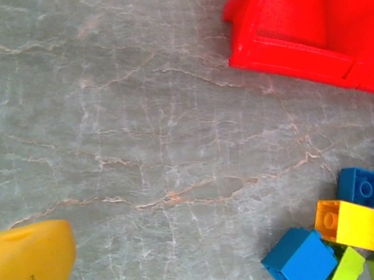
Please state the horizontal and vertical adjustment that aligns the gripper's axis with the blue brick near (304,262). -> Right by 50 mm / down by 131 mm.
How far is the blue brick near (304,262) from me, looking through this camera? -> 241 mm.
